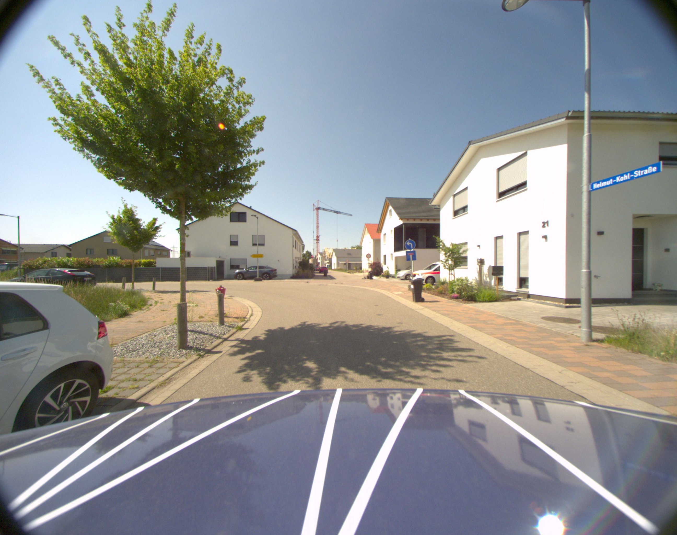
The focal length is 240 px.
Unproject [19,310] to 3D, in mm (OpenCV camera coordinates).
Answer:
(-2798, 349, 2078)

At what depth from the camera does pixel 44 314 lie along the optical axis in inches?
87.7

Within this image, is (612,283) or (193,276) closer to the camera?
(612,283)

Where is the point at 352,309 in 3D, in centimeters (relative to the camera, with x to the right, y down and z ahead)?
(48, 154, 923)

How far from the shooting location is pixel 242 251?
28.7 m

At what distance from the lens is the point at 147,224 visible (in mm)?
15179

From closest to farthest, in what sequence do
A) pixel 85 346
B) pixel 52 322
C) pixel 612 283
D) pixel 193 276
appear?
pixel 52 322 → pixel 85 346 → pixel 612 283 → pixel 193 276

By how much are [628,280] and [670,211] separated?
271 centimetres

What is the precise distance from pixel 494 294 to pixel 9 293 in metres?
20.2

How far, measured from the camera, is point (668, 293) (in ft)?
26.1

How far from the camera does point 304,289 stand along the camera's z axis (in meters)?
17.2

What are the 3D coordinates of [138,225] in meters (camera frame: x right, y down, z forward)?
(-13.43, -2.99, 15.87)

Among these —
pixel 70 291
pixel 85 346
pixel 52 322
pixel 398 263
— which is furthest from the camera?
pixel 398 263

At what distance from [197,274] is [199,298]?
1338 centimetres

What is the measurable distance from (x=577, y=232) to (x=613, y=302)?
2521 millimetres

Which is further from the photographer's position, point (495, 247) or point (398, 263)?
point (398, 263)

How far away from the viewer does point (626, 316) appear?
6655 millimetres

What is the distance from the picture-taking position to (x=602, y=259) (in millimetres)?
7479

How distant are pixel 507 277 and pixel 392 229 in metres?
19.1

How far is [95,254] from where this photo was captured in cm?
5190

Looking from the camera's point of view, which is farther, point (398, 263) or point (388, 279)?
point (398, 263)

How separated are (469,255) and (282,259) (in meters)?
21.6

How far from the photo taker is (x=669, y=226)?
26.1 feet
